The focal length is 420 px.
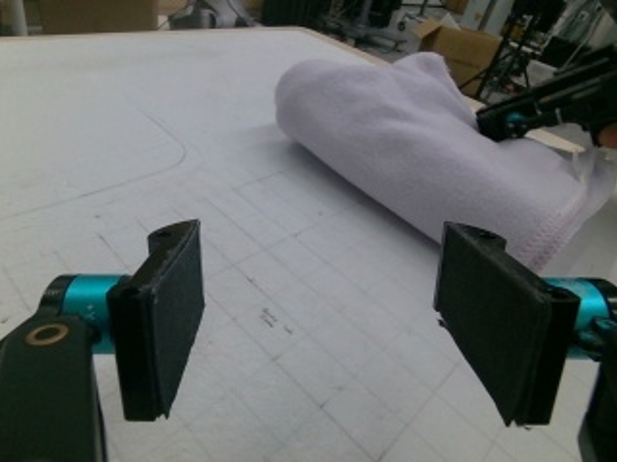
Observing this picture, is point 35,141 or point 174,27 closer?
point 35,141

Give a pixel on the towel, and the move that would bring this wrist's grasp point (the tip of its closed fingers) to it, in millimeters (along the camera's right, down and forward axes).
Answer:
(409, 145), offset (53, -54, 117)

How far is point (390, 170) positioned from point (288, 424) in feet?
0.477

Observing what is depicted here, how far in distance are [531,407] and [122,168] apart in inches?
8.63

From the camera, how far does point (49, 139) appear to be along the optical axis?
0.232 m

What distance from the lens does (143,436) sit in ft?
0.406

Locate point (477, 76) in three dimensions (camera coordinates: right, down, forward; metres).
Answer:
(1.034, -0.958, 2.644)

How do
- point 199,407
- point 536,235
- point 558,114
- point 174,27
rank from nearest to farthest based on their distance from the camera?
point 199,407, point 536,235, point 558,114, point 174,27

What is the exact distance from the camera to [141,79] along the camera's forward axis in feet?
1.071

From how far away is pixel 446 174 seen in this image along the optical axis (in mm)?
220

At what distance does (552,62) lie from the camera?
3071 millimetres

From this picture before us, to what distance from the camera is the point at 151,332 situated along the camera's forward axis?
67 mm

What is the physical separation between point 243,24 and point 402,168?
240.3 centimetres

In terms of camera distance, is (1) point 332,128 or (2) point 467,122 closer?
(1) point 332,128

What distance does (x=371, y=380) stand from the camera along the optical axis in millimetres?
160

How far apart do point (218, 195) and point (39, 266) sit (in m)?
0.096

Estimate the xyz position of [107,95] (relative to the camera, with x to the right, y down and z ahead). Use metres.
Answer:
(-0.146, -0.099, 0.293)

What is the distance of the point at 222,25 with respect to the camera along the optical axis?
2.288 m
